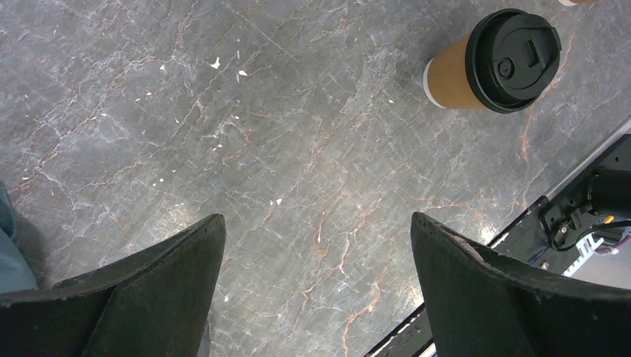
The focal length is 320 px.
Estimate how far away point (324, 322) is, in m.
0.353
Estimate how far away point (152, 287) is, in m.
0.084
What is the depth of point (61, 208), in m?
0.272
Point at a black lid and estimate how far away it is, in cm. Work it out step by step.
Position in the image: (513, 46)
Edges: (477, 97), (543, 18)
Size in pixels = sqrt((543 - 477)^2 + (97 - 18)^2) = 103 px
Physical size ≈ 8.4 cm
Depth = focal length * physical size / size in pixels = 320 * 8.4 / 103 = 26.1 cm
